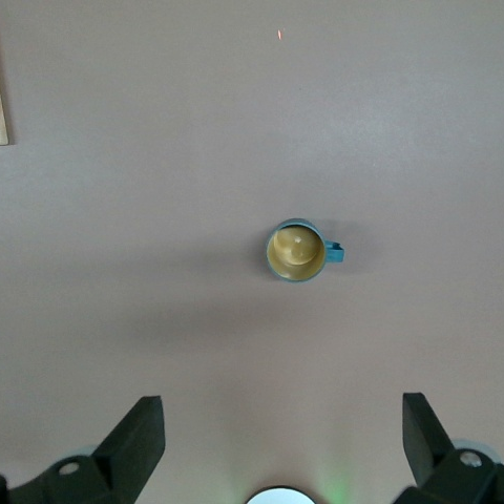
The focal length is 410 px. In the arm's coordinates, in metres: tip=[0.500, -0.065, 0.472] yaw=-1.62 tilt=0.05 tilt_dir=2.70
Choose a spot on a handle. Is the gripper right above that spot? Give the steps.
Handle: pixel (334, 251)
Where the gripper would land: (305, 244)
Offset right in the image ≈ 0.041 m
Offset up in the image ≈ -0.007 m
Image right, in the arm's axes = (cos(yaw), sin(yaw)) = (cos(-1.62), sin(-1.62)) = (-0.049, -0.999)
Image up, in the arm's axes = (-sin(yaw), cos(yaw)) = (0.999, -0.049)
Move = offset right × image right + offset up × image up = 0.041 × (-0.049, -0.999) + (-0.007) × (0.999, -0.049) = (-0.009, -0.041) m
Target = tip + move = (0.500, -0.065) + (-0.009, -0.041) = (0.491, -0.106) m
Distance to move = √((-0.009)² + (-0.041)²) = 0.042 m
Lined up (within 0.02 m)? 0.042 ≥ 0.02, so no
